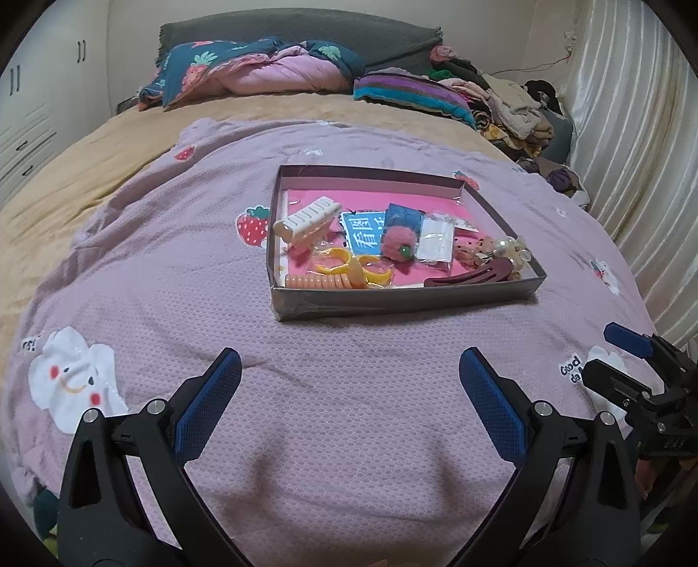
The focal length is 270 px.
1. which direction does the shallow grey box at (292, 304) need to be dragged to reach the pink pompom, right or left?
Right.
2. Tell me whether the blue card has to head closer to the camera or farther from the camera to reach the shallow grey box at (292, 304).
Closer.
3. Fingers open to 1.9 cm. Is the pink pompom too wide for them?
Yes.
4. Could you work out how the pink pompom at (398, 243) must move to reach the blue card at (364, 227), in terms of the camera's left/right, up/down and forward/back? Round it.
Left 3 cm; up 3 cm; forward 5 cm.
